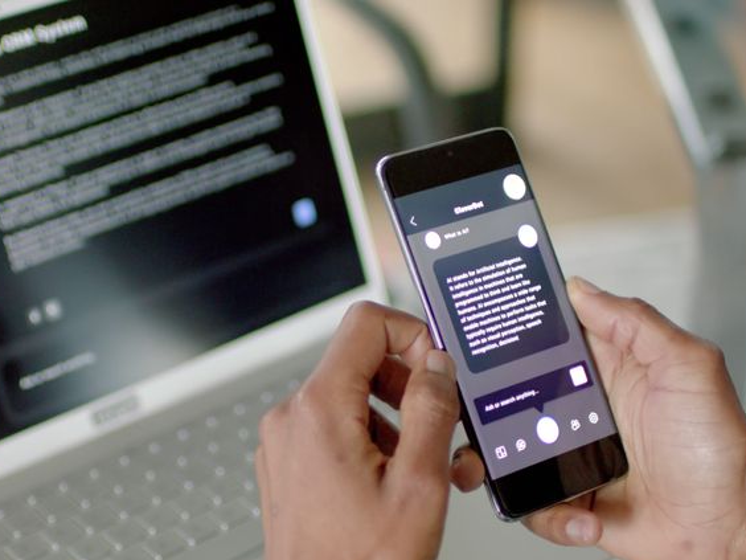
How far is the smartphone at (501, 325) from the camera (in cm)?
78.2
